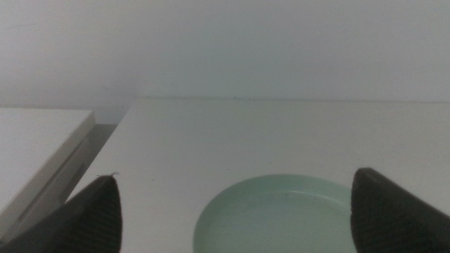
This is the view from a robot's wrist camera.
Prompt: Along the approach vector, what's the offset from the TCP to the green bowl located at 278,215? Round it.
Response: roughly 22 centimeters

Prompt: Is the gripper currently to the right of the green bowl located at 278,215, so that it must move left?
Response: no

